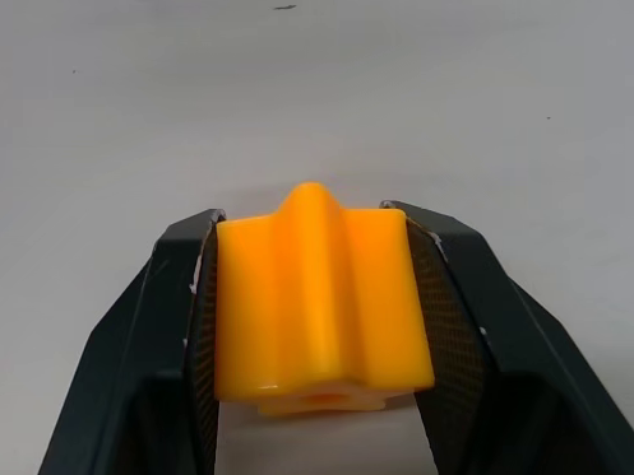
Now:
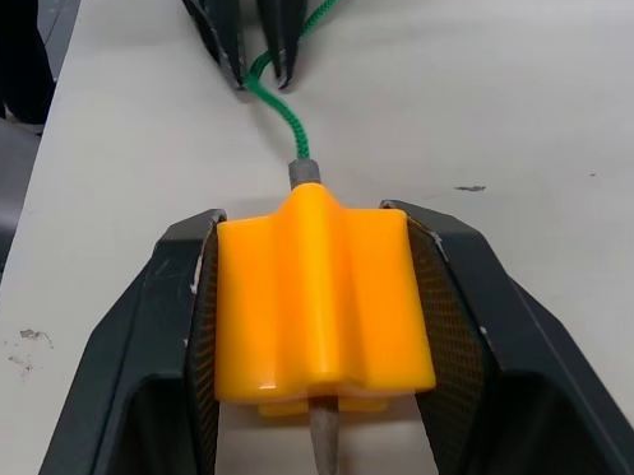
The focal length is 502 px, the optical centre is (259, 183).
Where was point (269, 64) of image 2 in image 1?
moved
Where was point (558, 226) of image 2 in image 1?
[340, 14]
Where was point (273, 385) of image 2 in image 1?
moved
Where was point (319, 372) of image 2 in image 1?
moved
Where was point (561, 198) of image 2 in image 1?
out of view
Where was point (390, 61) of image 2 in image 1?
out of view
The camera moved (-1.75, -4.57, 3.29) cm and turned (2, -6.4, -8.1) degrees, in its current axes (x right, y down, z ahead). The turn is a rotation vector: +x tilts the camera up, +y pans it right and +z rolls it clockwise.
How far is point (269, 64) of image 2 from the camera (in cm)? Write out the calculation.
In image 1: it moved, so can't triangulate
Estimated depth ~ 13.3 cm
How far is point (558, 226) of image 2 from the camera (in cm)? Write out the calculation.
In image 1: (340, 14)
Lens distortion: small
With the camera's turn undone = (340, 14) rotated by (-2, 6.4, 8.1) degrees = (420, 46)
Parallax in y = 46 - 226 = -180 px
Pixels from centre = 46 - 183 = -137 px
Depth = (focal length * move down - pixels from centre * move ahead) / parallax = (502 * (-4.57) - (-137) * 3.29) / (-180) = (-2294.14 - (-450.73)) / (-180) = -1843.41 / (-180) = 10.2 cm
